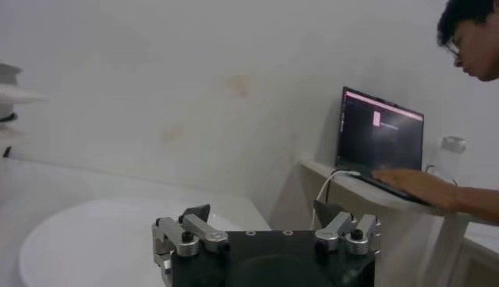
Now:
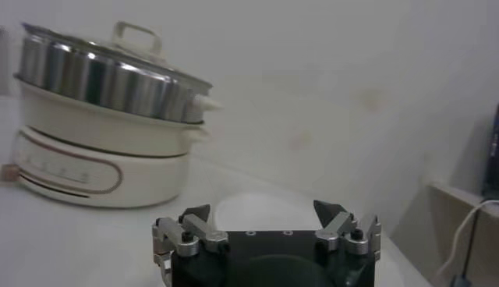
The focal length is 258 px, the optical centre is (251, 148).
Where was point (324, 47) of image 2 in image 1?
[187, 28]
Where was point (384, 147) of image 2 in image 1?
[257, 130]
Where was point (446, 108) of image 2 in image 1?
[305, 91]
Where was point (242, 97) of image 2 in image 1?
[96, 84]
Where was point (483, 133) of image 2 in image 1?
[335, 112]
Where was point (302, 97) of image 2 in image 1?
[168, 83]
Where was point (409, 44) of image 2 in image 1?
[270, 30]
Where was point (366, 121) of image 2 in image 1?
[238, 106]
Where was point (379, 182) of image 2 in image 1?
[255, 165]
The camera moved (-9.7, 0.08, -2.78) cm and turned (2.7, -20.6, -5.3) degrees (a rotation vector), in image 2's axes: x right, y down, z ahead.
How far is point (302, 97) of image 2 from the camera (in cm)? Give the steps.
Same point in image 1: (168, 83)
Lens distortion: small
With the camera's turn undone = (168, 83) rotated by (-2.7, 20.6, 5.3) degrees = (269, 96)
Shift in x = 269 − 302 = -33 px
Pixels from centre = 269 − 251 = 18 px
Depth = (focal length × move right − pixels from centre × move ahead) / shift = (258 × (-9.7) − 18 × (-2.78)) / (-33) = (-2502.6 − (-50.04)) / (-33) = -2452.56 / (-33) = 74.3 cm
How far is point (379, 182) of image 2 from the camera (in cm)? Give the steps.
Same point in image 1: (255, 165)
Lens distortion: small
With the camera's turn undone = (255, 165) rotated by (-2.7, 20.6, 5.3) degrees = (350, 184)
Shift in x = 350 − 379 = -29 px
Pixels from centre = 350 − 251 = 99 px
Depth = (focal length × move right − pixels from centre × move ahead) / shift = (258 × (-9.7) − 99 × (-2.78)) / (-29) = (-2502.6 − (-275.22)) / (-29) = -2227.38 / (-29) = 76.8 cm
